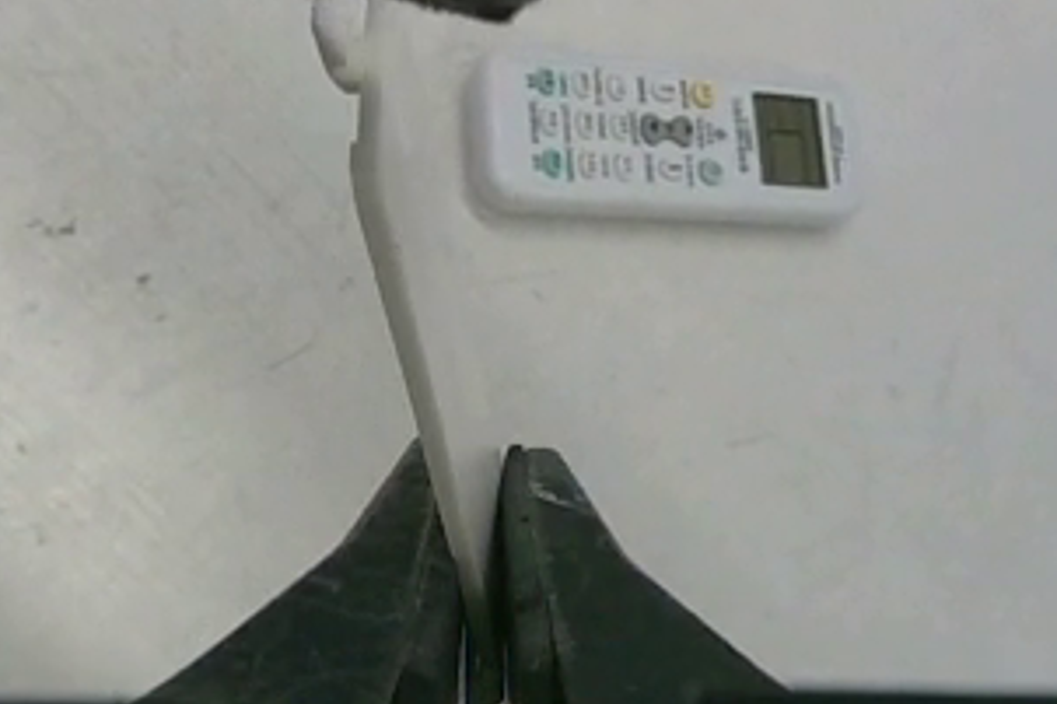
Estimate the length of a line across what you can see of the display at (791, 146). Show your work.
True span ≈ 2.9 cm
Edges: (786, 96), (795, 183)
Span in the image = sqrt((795 - 786)^2 + (183 - 96)^2) = 87 px
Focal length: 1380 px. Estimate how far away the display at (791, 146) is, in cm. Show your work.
Depth = focal length * true span / span in the image = 1380 * 2.9 / 87 = 46.0 cm
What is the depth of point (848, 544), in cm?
43.7
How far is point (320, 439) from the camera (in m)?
0.380
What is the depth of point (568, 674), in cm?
8.4
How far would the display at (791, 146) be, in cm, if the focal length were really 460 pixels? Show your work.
Depth = focal length * true span / span in the image = 460 * 2.9 / 87 = 15.3 cm
